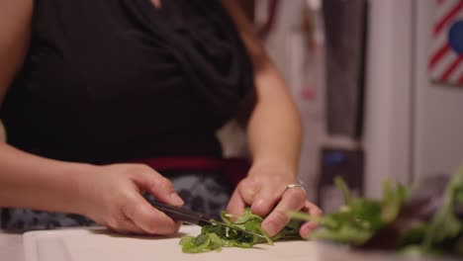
### How far back from the lens is the knife? A rough figure will do. Write numbers in words.
ninety centimetres

### I need to know which of the surface at (105, 214) and the surface at (3, 112) is farther from the camera.
the surface at (3, 112)

### Please report the distance between the lens and the green leafy lettuce at (234, 233). A rough figure will do. Write numbers in words.
eighty-eight centimetres

### the camera and the surface at (333, 221) less than 88 centimetres apart?
yes

### What's the camera's distance to the surface at (133, 207)? A rough figure will do. Write numbers in words.
ninety centimetres

### Roughly how far is the surface at (105, 214) from the knife at (194, 217) in the actual scene? A rough figure will do. Write numbers in words.
twelve centimetres

